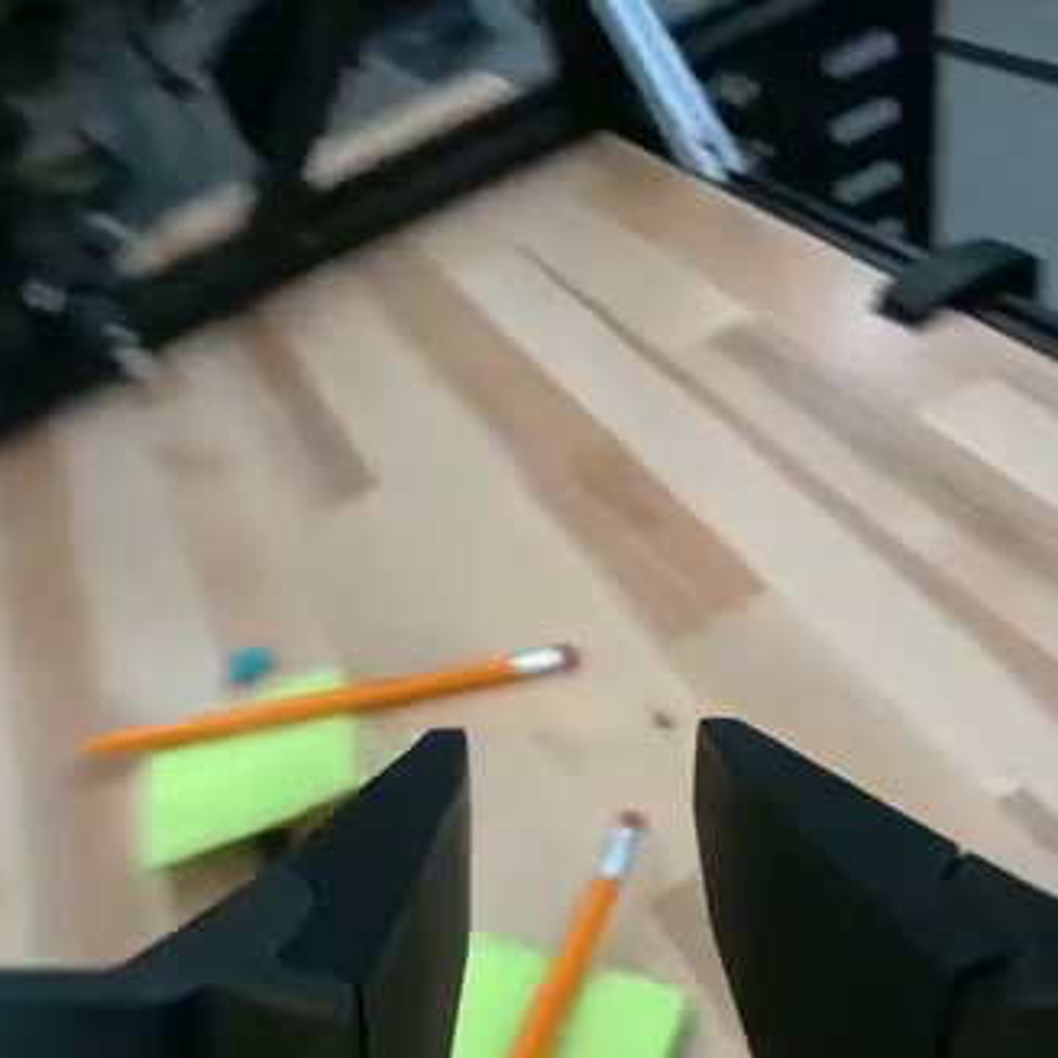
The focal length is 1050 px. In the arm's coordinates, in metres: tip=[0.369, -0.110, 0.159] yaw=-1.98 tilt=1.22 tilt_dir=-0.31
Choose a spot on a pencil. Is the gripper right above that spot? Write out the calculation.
Pencil: at (564, 969)
Going straight down, the gripper lands: below the image
Error right in the image ≈ -0.036 m
Error up in the image ≈ 0.063 m
Image right, in the arm's axes = (cos(yaw), sin(yaw)) = (cos(-1.98), sin(-1.98)) = (-0.398, -0.917)
Image up, in the arm's axes = (-sin(yaw), cos(yaw)) = (0.917, -0.398)
Move = error right × image right + error up × image up = -0.036 × (-0.398, -0.917) + 0.063 × (0.917, -0.398) = (0.072, 0.008) m
Goal = tip + move = (0.369, -0.110) + (0.072, 0.008) = (0.441, -0.102) m
Length of the move = √(0.072² + 0.008²) = 0.072 m
Lined up (within 0.02 m)? 0.072 ≥ 0.02, so no
